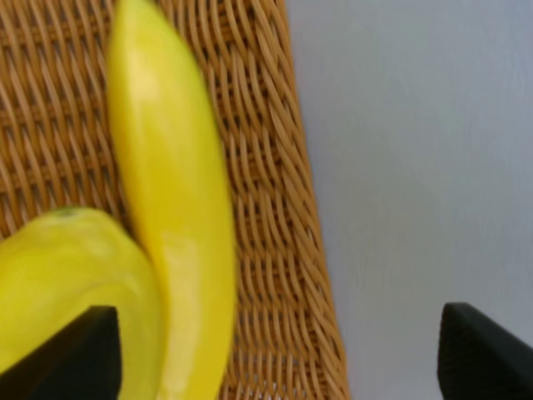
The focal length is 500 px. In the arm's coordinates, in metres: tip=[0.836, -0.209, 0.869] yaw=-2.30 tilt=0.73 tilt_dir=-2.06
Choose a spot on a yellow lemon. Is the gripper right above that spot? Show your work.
Yellow lemon: at (67, 284)
Spot straight below the gripper: (161, 266)
Offset right in the image ≈ -0.031 m
Offset up in the image ≈ 0.003 m
Image right, in the arm's axes = (cos(yaw), sin(yaw)) = (cos(-2.30), sin(-2.30)) = (-0.666, -0.746)
Image up, in the arm's axes = (-sin(yaw), cos(yaw)) = (0.746, -0.666)
Move = offset right × image right + offset up × image up = -0.031 × (-0.666, -0.746) + 0.003 × (0.746, -0.666) = (0.023, 0.021) m
New position = tip + move = (0.836, -0.209) + (0.023, 0.021) = (0.859, -0.188) m
Distance to move = √(0.023² + 0.021²) = 0.031 m
Lined up (within 0.02 m)? 0.031 ≥ 0.02, so no
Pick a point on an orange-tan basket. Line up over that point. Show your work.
Orange-tan basket: at (266, 166)
Spot straight below the gripper: (161, 266)
Offset right in the image ≈ 0.043 m
Offset up in the image ≈ 0.028 m
Image right, in the arm's axes = (cos(yaw), sin(yaw)) = (cos(-2.30), sin(-2.30)) = (-0.666, -0.746)
Image up, in the arm's axes = (-sin(yaw), cos(yaw)) = (0.746, -0.666)
Move = offset right × image right + offset up × image up = 0.043 × (-0.666, -0.746) + 0.028 × (0.746, -0.666) = (-0.008, -0.051) m
New position = tip + move = (0.836, -0.209) + (-0.008, -0.051) = (0.828, -0.260) m
Distance to move = √((-0.008)² + (-0.051)²) = 0.052 m
Lined up to begin with (within 0.02 m)? 0.052 ≥ 0.02, so no
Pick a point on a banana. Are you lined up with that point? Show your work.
Banana: at (176, 207)
Spot straight below the gripper: (161, 266)
Offset right in the image ≈ 0.006 m
Offset up in the image ≈ 0.019 m
Image right, in the arm's axes = (cos(yaw), sin(yaw)) = (cos(-2.30), sin(-2.30)) = (-0.666, -0.746)
Image up, in the arm's axes = (-sin(yaw), cos(yaw)) = (0.746, -0.666)
Move = offset right × image right + offset up × image up = 0.006 × (-0.666, -0.746) + 0.019 × (0.746, -0.666) = (0.010, -0.017) m
New position = tip + move = (0.836, -0.209) + (0.010, -0.017) = (0.846, -0.226) m
Distance to move = √(0.010² + (-0.017)²) = 0.01972 m
Lined up (within 0.02 m)? 0.01972 < 0.02, so yes
